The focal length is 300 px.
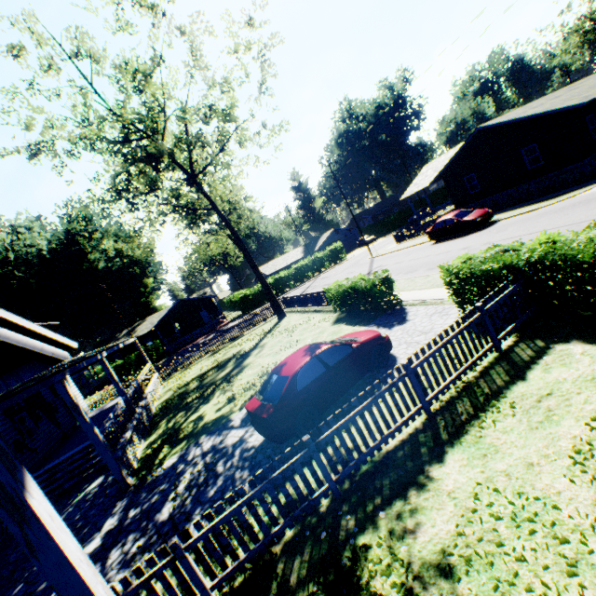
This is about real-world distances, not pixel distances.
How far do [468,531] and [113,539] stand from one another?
8449mm

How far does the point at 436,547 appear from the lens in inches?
156

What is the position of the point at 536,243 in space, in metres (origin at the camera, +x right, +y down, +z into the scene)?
(6.22, -1.42, 7.76)

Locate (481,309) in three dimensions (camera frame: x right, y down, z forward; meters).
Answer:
(4.29, 0.27, 6.96)

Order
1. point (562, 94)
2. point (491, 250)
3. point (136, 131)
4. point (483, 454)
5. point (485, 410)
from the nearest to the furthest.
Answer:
point (483, 454) < point (485, 410) < point (491, 250) < point (136, 131) < point (562, 94)

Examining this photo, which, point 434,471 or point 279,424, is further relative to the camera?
point 279,424

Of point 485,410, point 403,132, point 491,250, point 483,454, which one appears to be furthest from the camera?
point 403,132

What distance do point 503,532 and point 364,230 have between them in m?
67.8

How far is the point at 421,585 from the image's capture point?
3.64 metres

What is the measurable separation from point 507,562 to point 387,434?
260cm

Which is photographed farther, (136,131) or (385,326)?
(136,131)

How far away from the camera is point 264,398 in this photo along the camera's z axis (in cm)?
809

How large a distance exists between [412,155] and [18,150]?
73510 mm

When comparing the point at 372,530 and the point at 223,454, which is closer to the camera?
the point at 372,530

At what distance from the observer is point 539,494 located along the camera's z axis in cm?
395

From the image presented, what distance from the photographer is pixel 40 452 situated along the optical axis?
48.8 feet

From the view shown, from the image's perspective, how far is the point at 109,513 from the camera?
8.91 metres

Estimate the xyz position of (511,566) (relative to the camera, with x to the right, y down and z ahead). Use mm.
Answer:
(2432, 3057, 3391)

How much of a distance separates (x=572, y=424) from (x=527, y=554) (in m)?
2.23

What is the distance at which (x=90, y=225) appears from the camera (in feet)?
221

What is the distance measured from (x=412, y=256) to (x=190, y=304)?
3623 centimetres

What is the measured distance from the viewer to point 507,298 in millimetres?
7402

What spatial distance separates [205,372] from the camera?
20.6 meters
